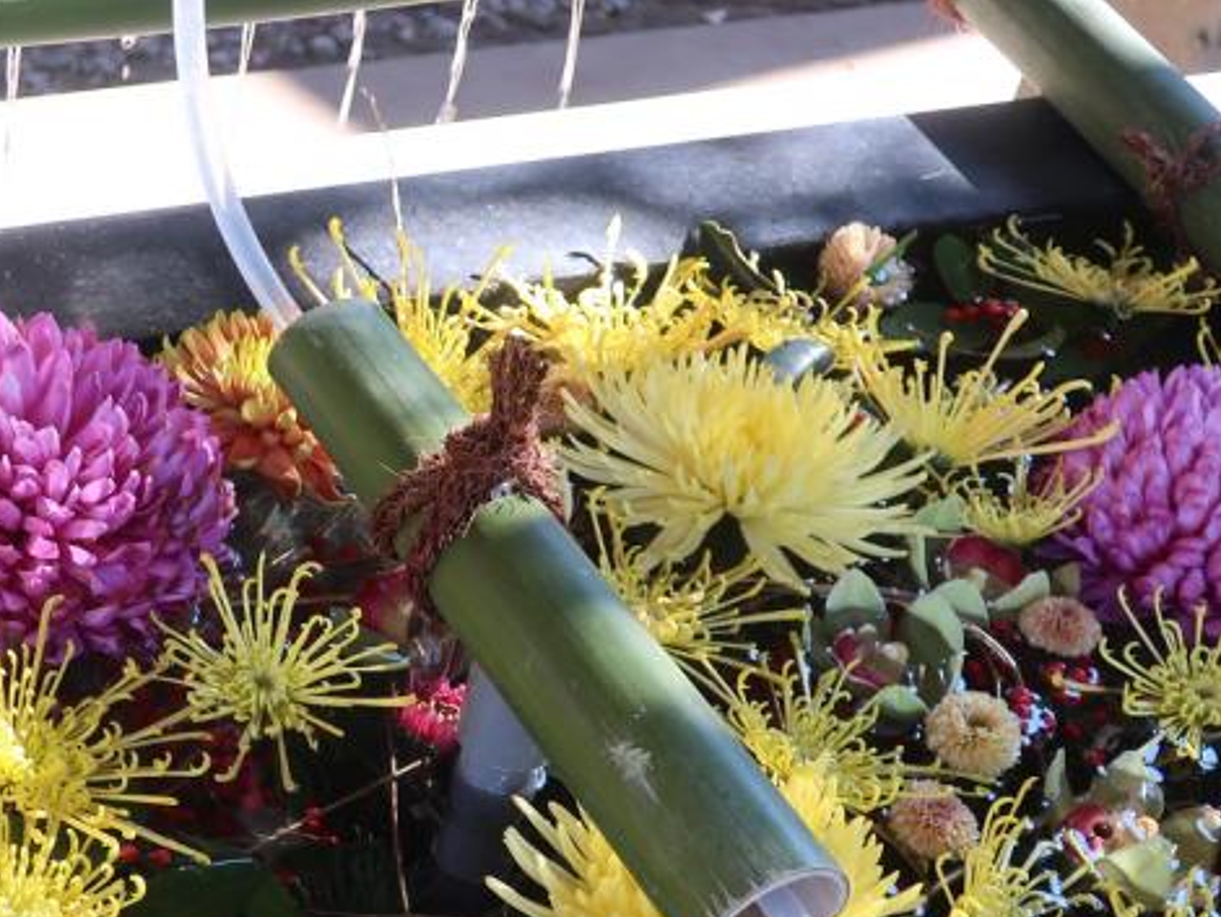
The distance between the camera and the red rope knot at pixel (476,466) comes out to 998 millimetres.
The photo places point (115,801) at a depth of 1036 millimetres.
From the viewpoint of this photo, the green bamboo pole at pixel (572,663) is 960 millimetres away.
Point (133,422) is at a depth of 1054 millimetres.
